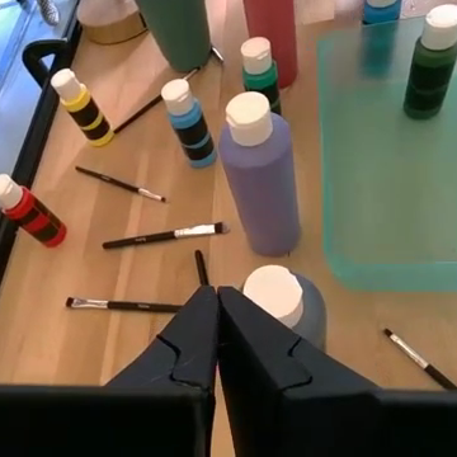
1. The green paint bottle at (x=438, y=46) lands on which side, left or right, if the image is flipped side-to-side?
Left
2. Quick one: tapping the green paint bottle at (x=438, y=46) to move it farther from the white cylinder at (x=249, y=118). right or left side, as seen in the image?
Left
